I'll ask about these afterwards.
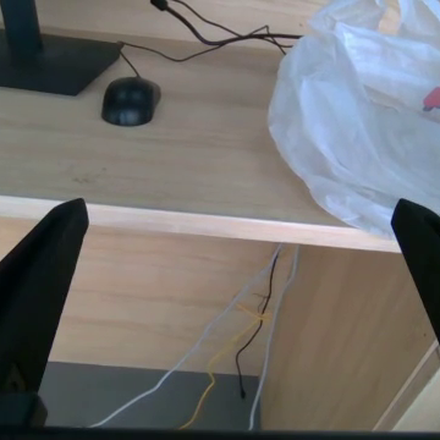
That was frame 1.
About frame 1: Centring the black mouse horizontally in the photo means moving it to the right.
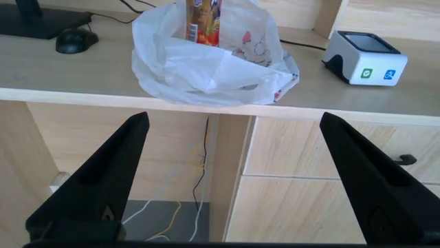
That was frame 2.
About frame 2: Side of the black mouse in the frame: left.
